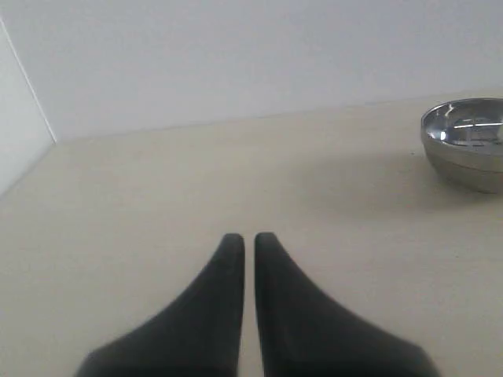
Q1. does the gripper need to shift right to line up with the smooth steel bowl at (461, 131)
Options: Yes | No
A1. Yes

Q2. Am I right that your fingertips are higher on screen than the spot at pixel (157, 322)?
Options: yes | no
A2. yes

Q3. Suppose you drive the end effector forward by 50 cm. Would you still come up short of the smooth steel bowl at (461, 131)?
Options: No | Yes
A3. No

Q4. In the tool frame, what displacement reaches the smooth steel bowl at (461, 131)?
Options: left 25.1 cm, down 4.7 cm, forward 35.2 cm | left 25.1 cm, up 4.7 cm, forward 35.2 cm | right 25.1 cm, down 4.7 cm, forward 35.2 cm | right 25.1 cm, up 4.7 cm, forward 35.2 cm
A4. right 25.1 cm, down 4.7 cm, forward 35.2 cm

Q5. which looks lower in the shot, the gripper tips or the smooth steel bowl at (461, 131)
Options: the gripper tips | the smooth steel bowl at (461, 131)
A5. the gripper tips

